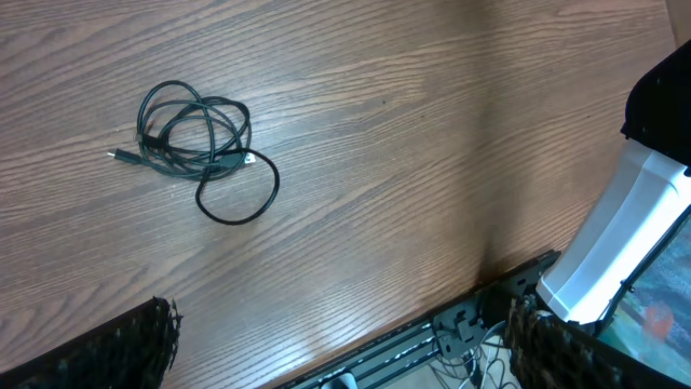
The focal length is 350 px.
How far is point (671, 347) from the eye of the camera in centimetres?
70.2

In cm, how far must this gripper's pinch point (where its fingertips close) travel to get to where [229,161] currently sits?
35.1

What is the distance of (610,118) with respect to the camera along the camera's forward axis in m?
0.61

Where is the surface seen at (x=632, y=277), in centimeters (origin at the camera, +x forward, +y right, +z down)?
(33.8, 27.8, 8.0)

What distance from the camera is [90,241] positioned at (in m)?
0.39

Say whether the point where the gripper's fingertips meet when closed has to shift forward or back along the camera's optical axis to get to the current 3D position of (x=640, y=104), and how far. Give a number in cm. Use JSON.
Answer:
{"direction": "forward", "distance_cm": 17.9}

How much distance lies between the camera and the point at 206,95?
42.8cm

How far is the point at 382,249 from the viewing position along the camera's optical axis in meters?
0.49

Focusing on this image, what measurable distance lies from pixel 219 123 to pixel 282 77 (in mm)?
100

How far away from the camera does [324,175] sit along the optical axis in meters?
0.47

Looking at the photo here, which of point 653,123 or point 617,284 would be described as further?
point 617,284

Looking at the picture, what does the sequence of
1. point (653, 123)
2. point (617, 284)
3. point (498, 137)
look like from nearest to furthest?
point (653, 123), point (617, 284), point (498, 137)

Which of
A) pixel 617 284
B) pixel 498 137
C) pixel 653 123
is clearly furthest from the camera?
pixel 498 137

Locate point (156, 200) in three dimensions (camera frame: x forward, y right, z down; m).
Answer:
(0.413, -0.226, 0.006)

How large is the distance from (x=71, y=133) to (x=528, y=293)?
24.69 inches

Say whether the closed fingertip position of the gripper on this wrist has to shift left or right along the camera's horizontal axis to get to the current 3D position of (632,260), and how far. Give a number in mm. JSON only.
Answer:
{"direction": "right", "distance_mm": 269}

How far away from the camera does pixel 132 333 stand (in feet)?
0.26

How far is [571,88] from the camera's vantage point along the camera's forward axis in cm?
58.8

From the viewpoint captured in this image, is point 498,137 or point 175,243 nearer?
point 175,243

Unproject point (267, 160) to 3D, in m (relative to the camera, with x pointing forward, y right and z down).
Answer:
(0.448, -0.101, -0.044)

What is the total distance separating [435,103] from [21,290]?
557 mm

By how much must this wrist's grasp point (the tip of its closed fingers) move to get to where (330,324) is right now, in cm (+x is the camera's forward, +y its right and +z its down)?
(37.8, -2.0, 14.1)

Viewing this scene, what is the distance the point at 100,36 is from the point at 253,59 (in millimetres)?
169

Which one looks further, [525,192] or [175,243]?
[525,192]

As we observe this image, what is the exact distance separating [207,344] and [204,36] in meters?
0.38

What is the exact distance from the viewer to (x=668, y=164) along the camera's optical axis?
276 mm

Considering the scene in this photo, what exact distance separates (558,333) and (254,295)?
0.41m
